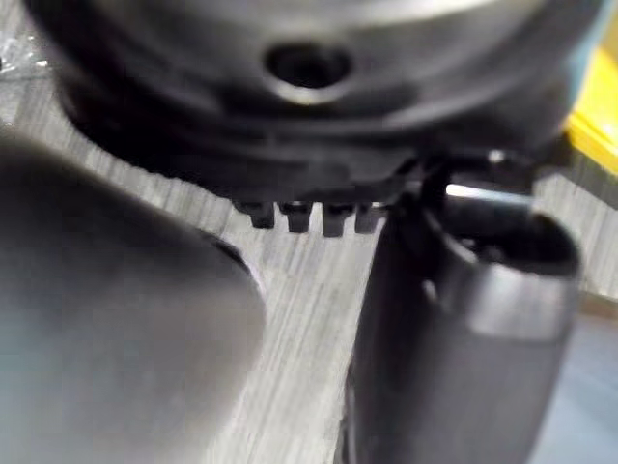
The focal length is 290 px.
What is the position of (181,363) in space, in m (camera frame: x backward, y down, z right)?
(-0.102, 0.041, -0.049)

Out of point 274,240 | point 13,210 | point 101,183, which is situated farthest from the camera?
point 274,240

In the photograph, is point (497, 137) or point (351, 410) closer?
point (497, 137)

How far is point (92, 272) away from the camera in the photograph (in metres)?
0.075

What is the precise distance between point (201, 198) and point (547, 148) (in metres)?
0.615

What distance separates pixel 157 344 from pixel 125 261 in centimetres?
2.9

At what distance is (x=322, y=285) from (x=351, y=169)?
662 millimetres

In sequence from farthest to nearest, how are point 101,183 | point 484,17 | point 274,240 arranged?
point 274,240 > point 101,183 > point 484,17

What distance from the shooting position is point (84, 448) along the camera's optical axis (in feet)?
0.249

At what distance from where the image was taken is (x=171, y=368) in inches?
3.85

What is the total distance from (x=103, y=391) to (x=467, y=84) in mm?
108

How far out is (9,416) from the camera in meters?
0.061

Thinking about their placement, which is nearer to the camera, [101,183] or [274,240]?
[101,183]

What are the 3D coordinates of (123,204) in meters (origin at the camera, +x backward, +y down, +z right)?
(-0.093, -0.014, -0.064)

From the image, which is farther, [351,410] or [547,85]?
[351,410]

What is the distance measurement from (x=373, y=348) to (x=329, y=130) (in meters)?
0.046

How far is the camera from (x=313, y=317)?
717mm

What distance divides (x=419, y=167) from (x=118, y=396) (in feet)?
0.322

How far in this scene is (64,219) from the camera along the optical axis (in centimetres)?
7.1

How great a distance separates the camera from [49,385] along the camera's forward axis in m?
0.067

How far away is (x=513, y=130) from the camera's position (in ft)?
0.155

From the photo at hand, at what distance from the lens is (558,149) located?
0.317 feet

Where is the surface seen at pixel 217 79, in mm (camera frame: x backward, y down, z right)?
(-43, -25, -15)
